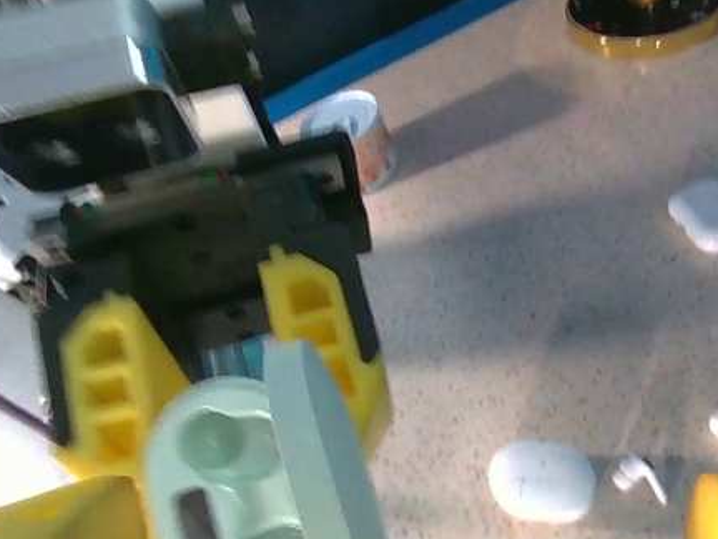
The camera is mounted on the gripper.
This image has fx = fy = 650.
Let me know the depth of the closed white pebble-shaped case located at (x=542, y=479).

About 35.2 centimetres.

Depth of the small white oblong case located at (x=713, y=215) from the viewer?

About 42.5 centimetres.

Checking: how far is the tiny white-grey plastic earbuds located at (x=639, y=478) from my camera right now?

About 35.2 centimetres.

